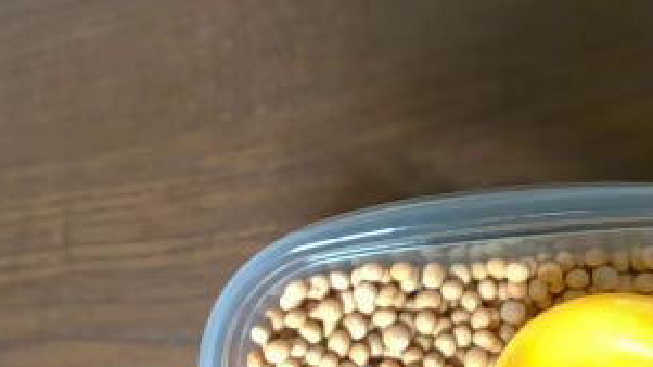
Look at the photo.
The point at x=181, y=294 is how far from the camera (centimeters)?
Roughly 27.0 cm.
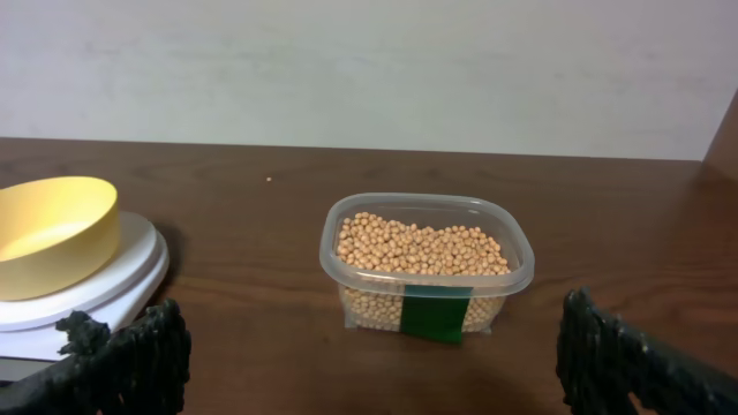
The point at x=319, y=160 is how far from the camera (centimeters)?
Roughly 57.8 cm.
